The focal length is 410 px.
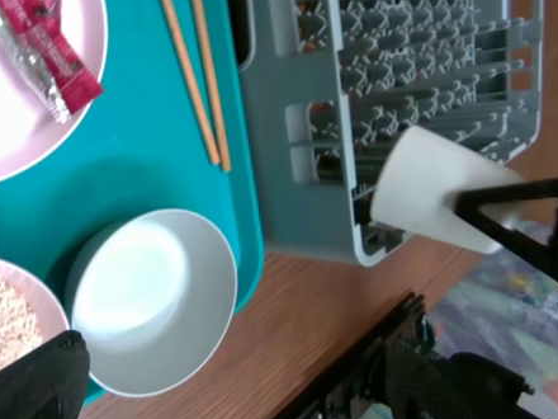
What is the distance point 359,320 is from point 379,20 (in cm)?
34.7

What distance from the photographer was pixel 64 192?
0.248 m

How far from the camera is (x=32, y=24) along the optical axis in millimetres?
199

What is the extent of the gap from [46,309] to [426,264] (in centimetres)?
56.0

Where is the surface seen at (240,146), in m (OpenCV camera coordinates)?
(-0.032, -0.052, 0.337)

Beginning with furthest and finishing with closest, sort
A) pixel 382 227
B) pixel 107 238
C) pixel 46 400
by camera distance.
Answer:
1. pixel 382 227
2. pixel 107 238
3. pixel 46 400

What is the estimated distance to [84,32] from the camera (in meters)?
0.234

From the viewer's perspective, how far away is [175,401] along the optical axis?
1.089 feet

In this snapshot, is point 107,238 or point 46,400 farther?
point 107,238

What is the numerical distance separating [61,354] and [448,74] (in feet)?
1.965

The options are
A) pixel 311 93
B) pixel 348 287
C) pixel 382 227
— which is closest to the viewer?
pixel 311 93

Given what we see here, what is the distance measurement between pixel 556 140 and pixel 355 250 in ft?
2.155

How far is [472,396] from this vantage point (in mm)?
69

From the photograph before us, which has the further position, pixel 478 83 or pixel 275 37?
pixel 478 83

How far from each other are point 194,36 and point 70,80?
130 millimetres

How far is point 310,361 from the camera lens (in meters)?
0.460

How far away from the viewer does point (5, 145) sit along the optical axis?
8.48 inches

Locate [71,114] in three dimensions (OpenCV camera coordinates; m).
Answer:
(-0.110, -0.050, 0.209)

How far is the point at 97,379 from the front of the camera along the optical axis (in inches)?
8.95

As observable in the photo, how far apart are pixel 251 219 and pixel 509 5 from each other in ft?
1.704

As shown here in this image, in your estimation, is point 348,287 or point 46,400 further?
point 348,287

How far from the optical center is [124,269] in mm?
279

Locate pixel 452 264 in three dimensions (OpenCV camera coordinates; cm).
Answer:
(28.8, 9.3, 72.2)
